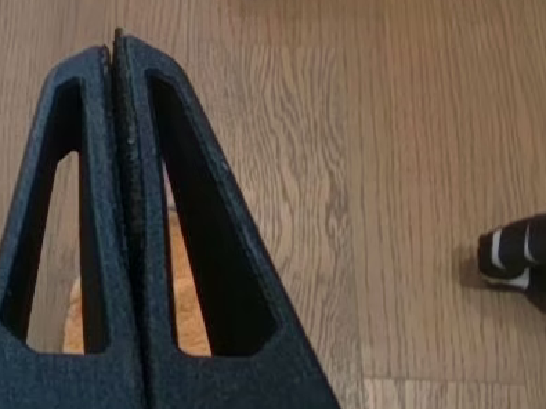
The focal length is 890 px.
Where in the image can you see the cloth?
(188,297)

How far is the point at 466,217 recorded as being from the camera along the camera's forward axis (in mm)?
821

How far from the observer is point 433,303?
2.585ft

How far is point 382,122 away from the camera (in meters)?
0.83

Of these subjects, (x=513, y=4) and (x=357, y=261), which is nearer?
(x=357, y=261)

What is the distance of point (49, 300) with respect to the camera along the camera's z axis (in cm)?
68.3

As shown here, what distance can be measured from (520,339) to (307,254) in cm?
17.6

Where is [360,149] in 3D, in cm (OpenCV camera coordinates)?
(7.0, -4.9, 82.0)

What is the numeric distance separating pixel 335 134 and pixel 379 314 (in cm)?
15.8

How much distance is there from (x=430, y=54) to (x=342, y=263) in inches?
8.75

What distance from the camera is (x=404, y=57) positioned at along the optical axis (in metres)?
0.86

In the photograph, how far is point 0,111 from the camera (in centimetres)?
76.4

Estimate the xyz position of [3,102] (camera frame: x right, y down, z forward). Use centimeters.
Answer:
(-23.8, -8.9, 76.7)

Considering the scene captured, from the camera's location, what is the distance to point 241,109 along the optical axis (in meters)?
0.81

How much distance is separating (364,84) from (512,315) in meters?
0.23

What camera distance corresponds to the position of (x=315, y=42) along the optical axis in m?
0.85
